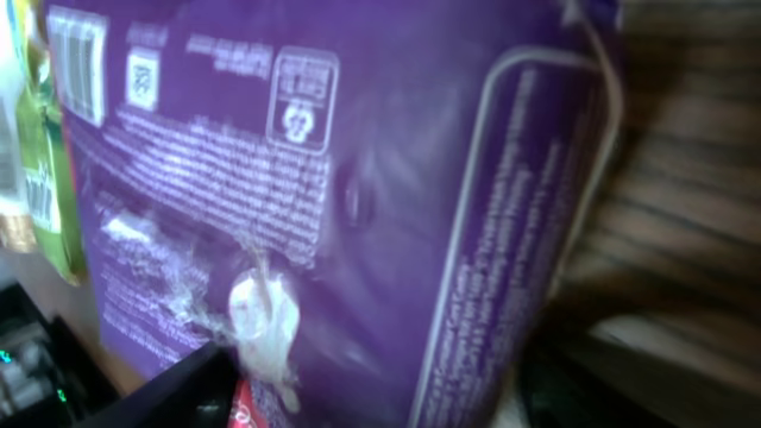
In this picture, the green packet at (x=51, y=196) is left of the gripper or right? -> left
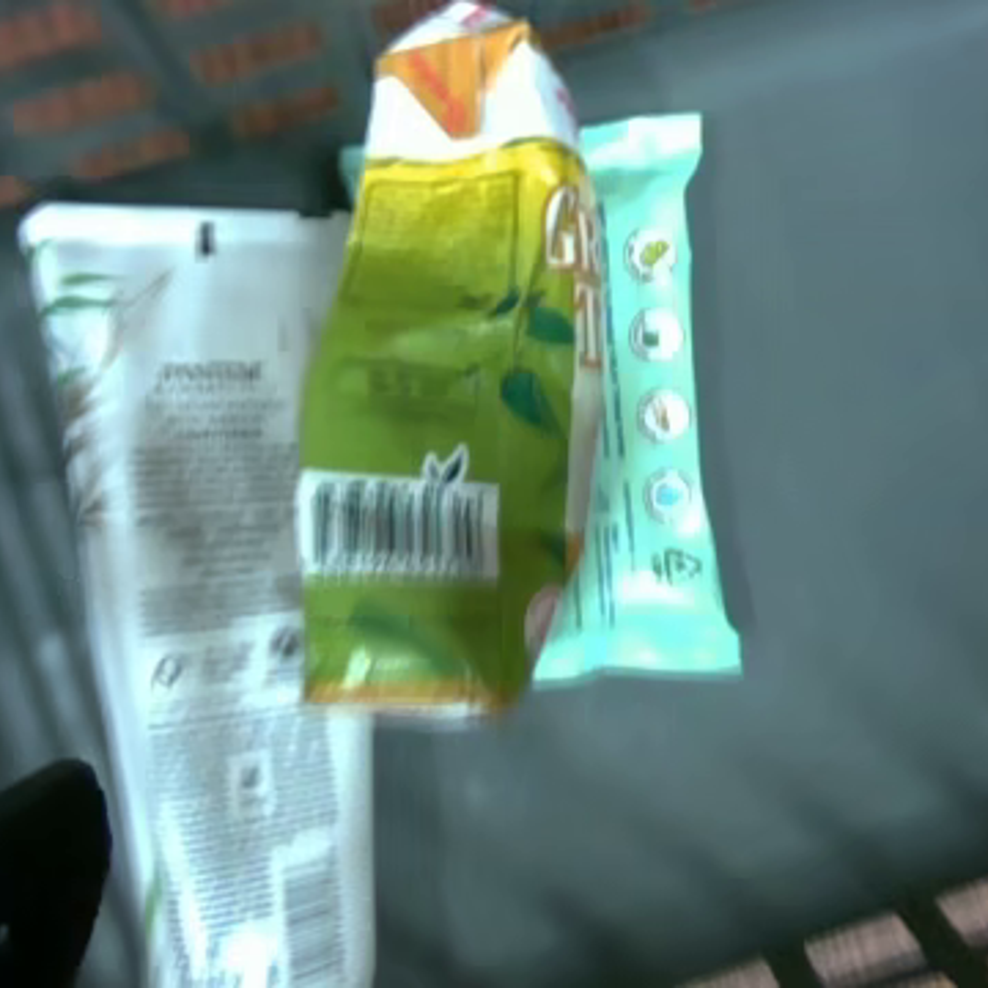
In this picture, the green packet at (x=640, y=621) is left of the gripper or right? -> right
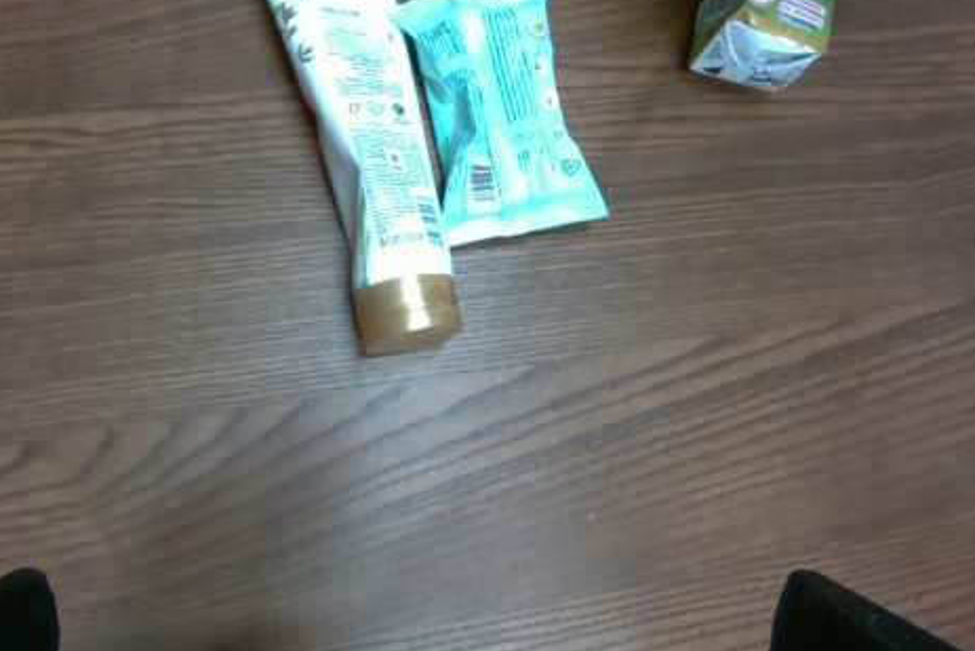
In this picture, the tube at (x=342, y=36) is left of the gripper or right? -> left
